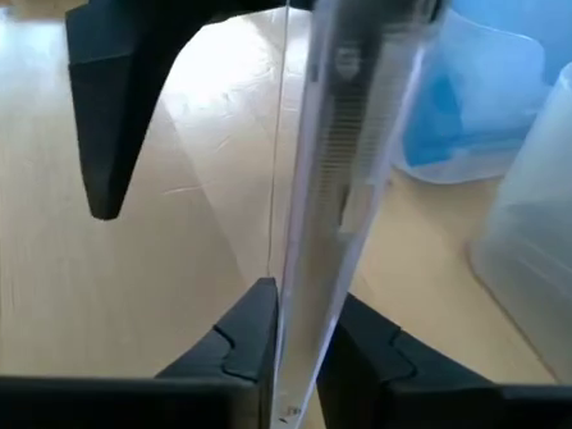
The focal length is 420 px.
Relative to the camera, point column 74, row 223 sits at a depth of 7.0 in.
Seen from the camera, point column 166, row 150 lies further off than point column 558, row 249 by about 2.2 in.
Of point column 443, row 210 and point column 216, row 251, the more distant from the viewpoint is point column 443, row 210.
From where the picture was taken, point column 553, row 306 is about 6.7 in away.
